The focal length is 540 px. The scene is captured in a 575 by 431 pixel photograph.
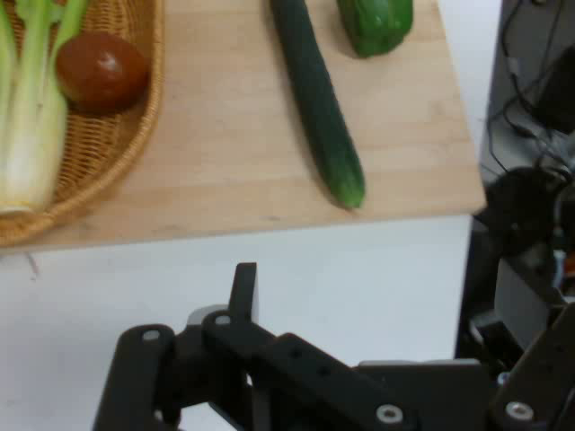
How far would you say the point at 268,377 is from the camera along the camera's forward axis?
11.5 centimetres

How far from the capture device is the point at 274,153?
51.3 centimetres

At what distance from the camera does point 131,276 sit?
465 millimetres

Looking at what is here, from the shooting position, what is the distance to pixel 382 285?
0.483m

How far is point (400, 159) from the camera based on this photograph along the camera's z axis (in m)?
0.523

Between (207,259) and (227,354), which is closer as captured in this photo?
(227,354)

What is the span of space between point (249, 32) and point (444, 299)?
326mm

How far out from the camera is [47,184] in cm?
45.6

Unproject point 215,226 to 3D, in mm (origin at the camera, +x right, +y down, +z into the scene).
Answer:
(-65, 11, 483)

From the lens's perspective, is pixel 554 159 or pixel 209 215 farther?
pixel 554 159

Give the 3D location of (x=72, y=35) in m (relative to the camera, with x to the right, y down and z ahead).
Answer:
(-0.204, -0.170, 0.519)

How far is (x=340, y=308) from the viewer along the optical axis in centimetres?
47.3

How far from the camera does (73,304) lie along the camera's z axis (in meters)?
0.453

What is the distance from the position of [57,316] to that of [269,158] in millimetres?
227

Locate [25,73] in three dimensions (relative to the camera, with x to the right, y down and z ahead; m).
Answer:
(-0.233, -0.126, 0.486)

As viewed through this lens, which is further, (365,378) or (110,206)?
(110,206)

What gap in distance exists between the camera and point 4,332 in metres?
0.441

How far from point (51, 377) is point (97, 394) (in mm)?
39

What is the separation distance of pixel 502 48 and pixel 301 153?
117.9 cm

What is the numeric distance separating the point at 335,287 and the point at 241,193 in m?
0.121

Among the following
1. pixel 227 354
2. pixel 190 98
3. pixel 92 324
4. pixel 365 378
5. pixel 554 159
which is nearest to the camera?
pixel 365 378

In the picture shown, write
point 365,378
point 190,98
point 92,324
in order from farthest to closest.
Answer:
point 190,98
point 92,324
point 365,378

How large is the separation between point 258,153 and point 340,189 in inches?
3.48
